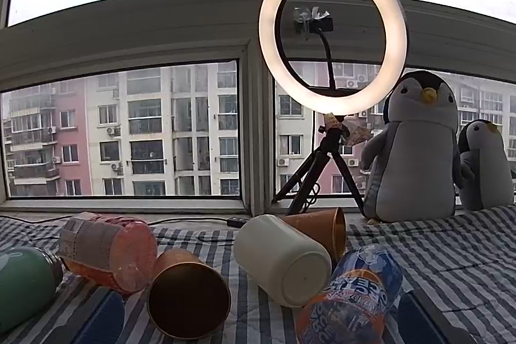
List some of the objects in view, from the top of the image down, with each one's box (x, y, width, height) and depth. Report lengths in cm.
penguin plush toy: [361, 71, 110, 151], 55.1 cm
black tripod: [273, 116, 90, 99], 55.5 cm
brown cup: [281, 208, 65, 57], 39.3 cm
pink plastic bottle: [58, 212, 99, 84], 32.4 cm
white bottle: [233, 214, 99, 93], 30.7 cm
brown cup: [146, 249, 85, 91], 29.3 cm

